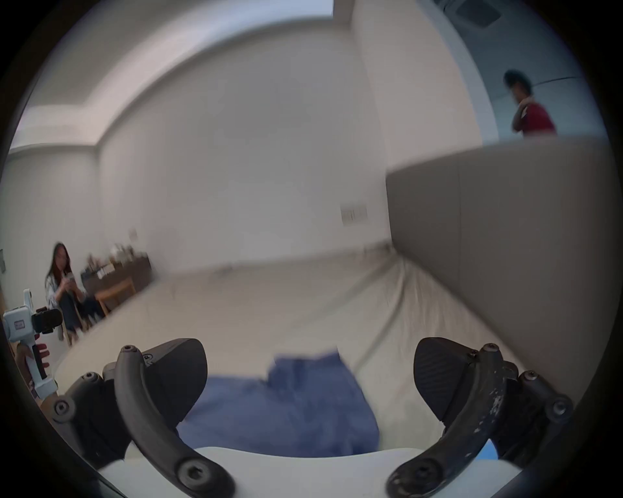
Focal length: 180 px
Prompt: Measure the straight-line distance from point (249, 288) to point (167, 143). Measure in cm. Reply in plain English.
Response: It comes to 145.3 centimeters.

Prompt: Measure the straight-line distance from point (356, 114) to point (391, 251). Measure in cm. Reply in plain English.
Response: It comes to 97.1 centimeters.

Prompt: Measure the straight-line distance from point (400, 344) to point (421, 142). Measure in cm. Reply in plain English.
Response: It comes to 83.0 centimeters.

Prompt: Which is the closer of the two, point (356, 114) or point (400, 344)? Reply in plain English.
Response: It's point (400, 344).

Prompt: what is distance of point (391, 251) to the camera
Measure in cm. Reply in plain English.
Response: Roughly 114.3 centimeters from the viewpoint.

Prompt: What depth does the camera see point (167, 143) at in cm? Reply in plain English.
Response: Approximately 109.6 centimeters.

Prompt: Does point (213, 188) or point (421, 142) sit farther from the camera? Reply in plain English.
Response: That would be point (213, 188).

